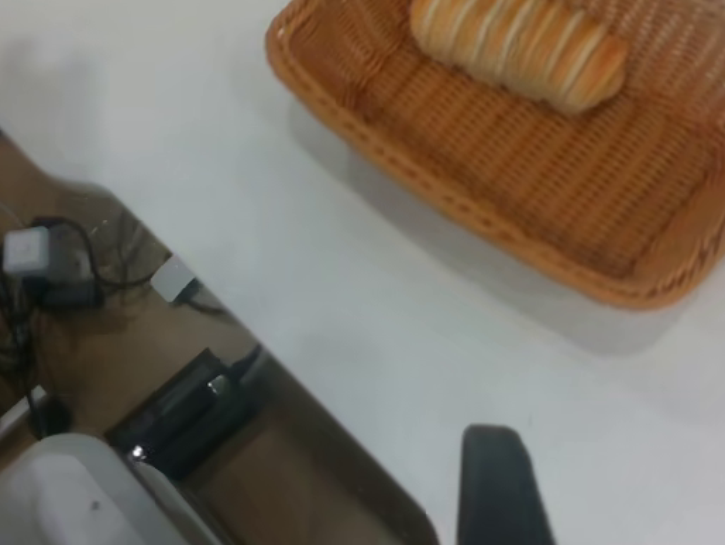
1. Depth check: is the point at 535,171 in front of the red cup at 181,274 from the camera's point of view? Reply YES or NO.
I can't answer that: there isn't a red cup in the photo.
